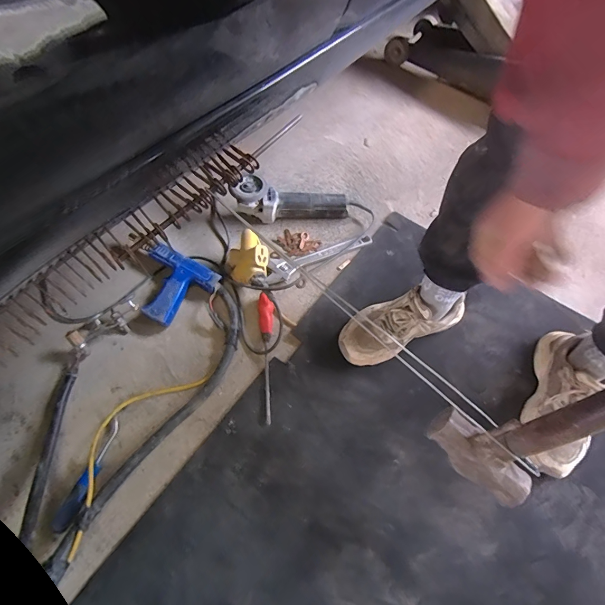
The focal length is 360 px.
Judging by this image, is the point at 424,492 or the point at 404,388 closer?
the point at 424,492

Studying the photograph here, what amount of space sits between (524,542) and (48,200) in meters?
0.81

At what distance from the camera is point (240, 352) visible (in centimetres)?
70.1

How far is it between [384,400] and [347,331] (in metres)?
0.15

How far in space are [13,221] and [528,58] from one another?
1.439 feet

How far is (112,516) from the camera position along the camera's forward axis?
56.8 cm

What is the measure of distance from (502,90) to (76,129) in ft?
1.16

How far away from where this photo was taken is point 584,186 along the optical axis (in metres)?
0.31

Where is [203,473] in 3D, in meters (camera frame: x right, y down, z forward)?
(-0.166, 0.288, 0.597)

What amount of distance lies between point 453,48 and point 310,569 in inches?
59.15

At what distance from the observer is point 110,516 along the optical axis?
0.57 m

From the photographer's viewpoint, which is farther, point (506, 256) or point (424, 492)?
point (424, 492)

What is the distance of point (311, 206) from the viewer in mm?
848

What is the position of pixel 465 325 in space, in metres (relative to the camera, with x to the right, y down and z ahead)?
(0.348, 0.049, 0.757)

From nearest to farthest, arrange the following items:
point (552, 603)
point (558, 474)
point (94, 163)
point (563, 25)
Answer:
point (563, 25) → point (94, 163) → point (552, 603) → point (558, 474)

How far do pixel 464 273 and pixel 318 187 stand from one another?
1.685ft

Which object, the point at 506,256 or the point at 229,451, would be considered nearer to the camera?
the point at 506,256

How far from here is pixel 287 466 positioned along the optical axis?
24.11 inches

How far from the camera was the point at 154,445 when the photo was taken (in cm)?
61.2

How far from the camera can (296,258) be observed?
0.82 m

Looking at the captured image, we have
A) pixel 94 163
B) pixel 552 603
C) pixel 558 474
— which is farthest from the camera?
pixel 558 474

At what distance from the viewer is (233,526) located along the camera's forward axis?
0.56 meters

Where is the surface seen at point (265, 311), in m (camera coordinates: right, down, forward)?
(-0.077, 0.018, 0.732)
